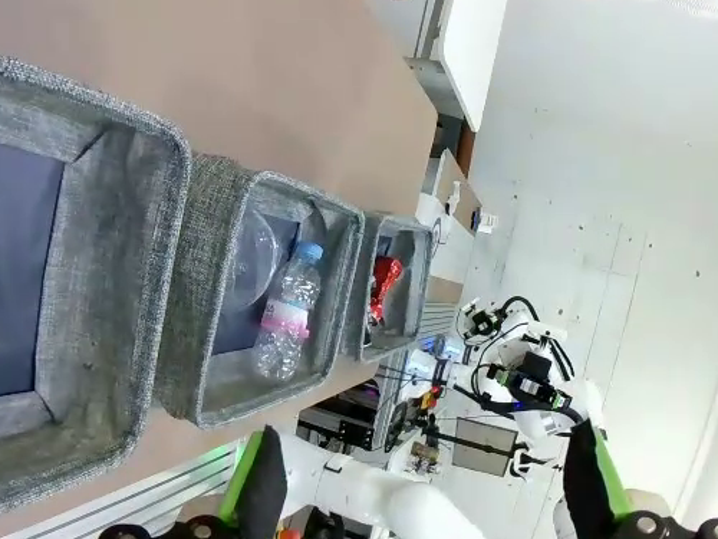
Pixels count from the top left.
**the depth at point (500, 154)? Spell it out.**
three hundred seventy-nine centimetres

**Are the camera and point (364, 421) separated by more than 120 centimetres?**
yes

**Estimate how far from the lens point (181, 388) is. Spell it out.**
forty centimetres

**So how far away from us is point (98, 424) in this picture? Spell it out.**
thirty-three centimetres

